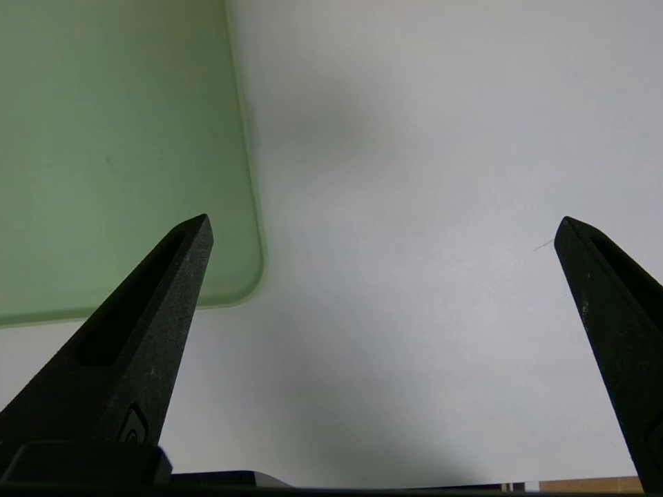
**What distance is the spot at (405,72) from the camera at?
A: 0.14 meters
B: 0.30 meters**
B

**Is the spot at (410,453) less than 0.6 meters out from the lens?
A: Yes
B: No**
A

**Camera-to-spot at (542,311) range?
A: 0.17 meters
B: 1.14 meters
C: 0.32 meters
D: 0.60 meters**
C

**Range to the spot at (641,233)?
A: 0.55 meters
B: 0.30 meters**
B

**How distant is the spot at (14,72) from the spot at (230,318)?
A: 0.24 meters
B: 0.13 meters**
A

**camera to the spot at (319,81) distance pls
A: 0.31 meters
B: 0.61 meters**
A

